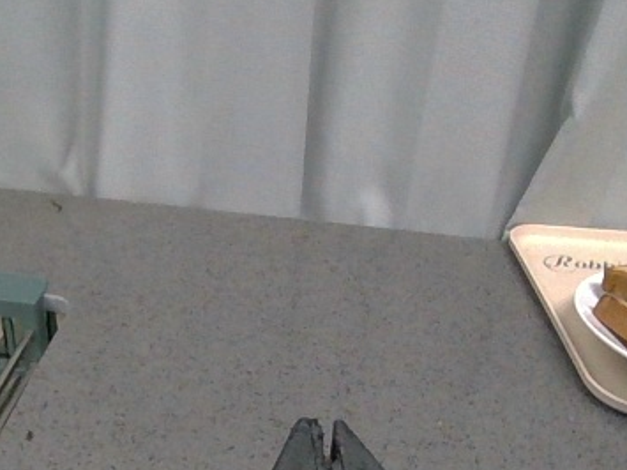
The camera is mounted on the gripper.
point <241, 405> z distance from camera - 455 millimetres
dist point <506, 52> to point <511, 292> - 204 millimetres
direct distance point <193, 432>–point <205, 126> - 330 millimetres
